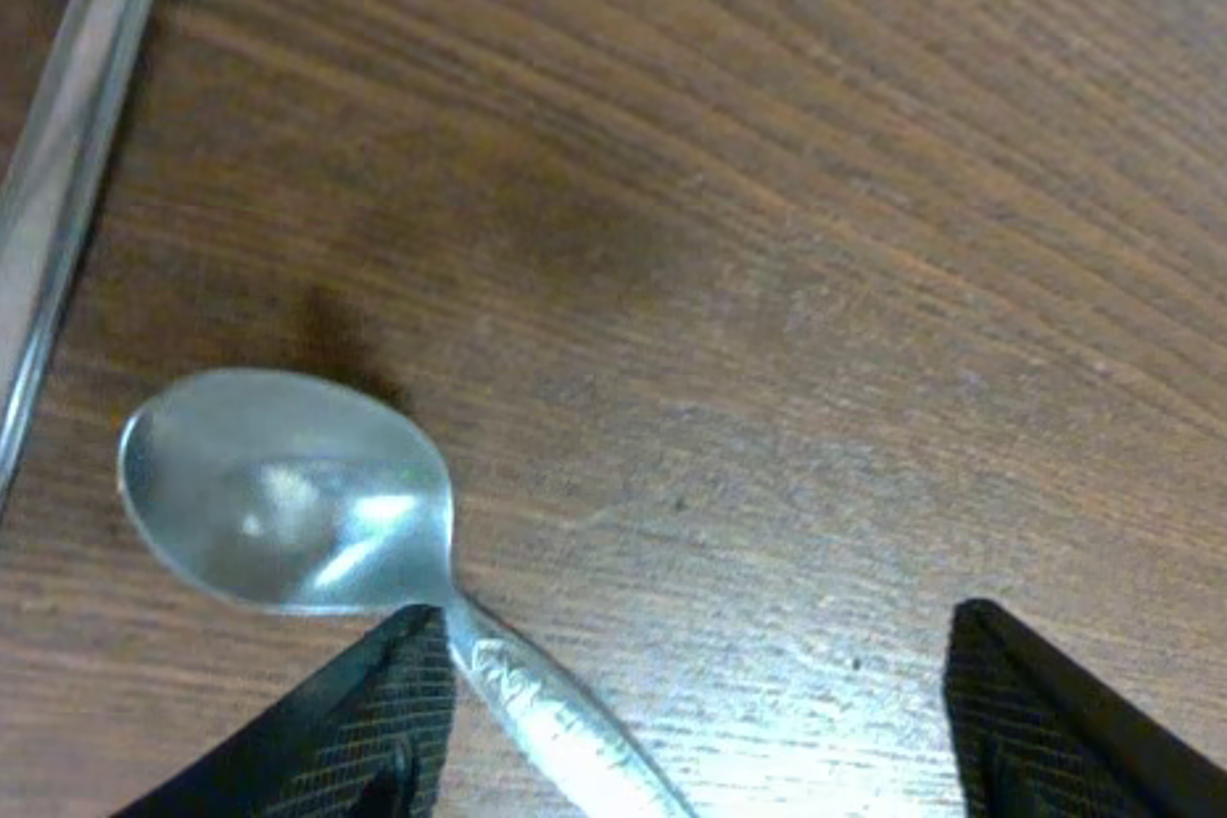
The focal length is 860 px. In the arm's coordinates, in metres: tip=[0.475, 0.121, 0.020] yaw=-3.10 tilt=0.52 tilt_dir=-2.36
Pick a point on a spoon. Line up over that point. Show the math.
Spoon: pixel (283, 473)
Going straight down, the gripper lands at: (616, 560)
Error right in the picture: about -0.041 m
Error up in the picture: about 0.018 m
Picture right, in the arm's axes = (cos(yaw), sin(yaw)) = (cos(-3.10), sin(-3.10)) = (-0.999, -0.042)
Picture up, in the arm's axes = (-sin(yaw), cos(yaw)) = (0.042, -0.999)
Move = error right * picture right + error up * picture up = -0.041 * (-0.999, -0.042) + 0.018 * (0.042, -0.999) = (0.042, -0.016) m
Goal = tip + move = (0.475, 0.121) + (0.042, -0.016) = (0.517, 0.105) m
Length of the move = sqrt(0.042^2 + (-0.016)^2) = 0.045 m
Lined up already (within 0.02 m)? 0.045 >= 0.02, so no
